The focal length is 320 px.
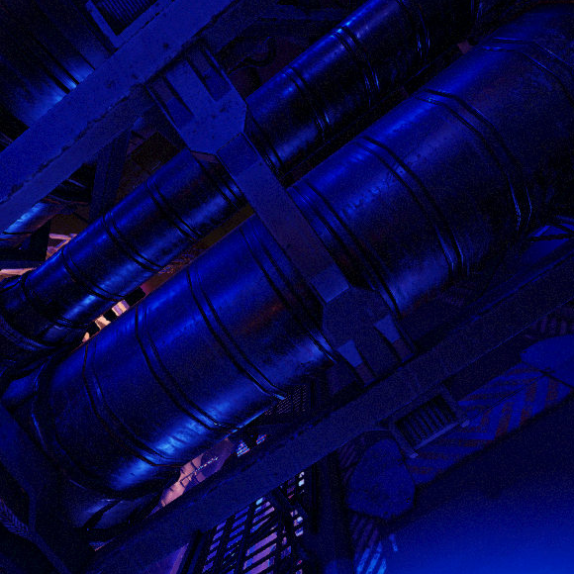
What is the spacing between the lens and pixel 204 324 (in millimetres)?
2039

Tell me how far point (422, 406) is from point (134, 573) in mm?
2009

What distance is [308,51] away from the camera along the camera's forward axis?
8.67ft

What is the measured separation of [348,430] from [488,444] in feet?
6.39

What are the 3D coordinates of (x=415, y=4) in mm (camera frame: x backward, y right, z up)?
(-2459, 974, 2134)

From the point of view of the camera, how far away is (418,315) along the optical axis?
6.75 meters

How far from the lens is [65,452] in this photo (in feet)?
7.06

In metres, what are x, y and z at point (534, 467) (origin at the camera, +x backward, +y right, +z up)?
(-2.38, 1.93, -1.41)

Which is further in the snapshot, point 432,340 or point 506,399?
point 506,399

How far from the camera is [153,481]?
2.43 meters

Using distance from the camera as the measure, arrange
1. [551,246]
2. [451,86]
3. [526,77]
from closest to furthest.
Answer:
[526,77] → [451,86] → [551,246]

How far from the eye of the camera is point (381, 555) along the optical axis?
2530mm

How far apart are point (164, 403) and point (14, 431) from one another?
3.08ft

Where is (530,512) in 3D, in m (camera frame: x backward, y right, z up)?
(-2.13, 1.71, -1.58)

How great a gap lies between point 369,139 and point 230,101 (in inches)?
37.8

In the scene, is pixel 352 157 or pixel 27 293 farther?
pixel 27 293

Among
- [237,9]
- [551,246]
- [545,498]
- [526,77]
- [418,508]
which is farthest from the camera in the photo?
[551,246]

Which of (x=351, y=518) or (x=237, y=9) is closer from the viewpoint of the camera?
(x=237, y=9)

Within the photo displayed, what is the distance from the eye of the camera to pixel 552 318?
3.83 metres

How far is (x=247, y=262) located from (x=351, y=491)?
113 inches

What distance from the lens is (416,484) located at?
2902 millimetres

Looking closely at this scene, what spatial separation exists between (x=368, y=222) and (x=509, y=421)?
2480 mm

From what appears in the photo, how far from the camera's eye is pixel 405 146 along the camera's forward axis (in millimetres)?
1937
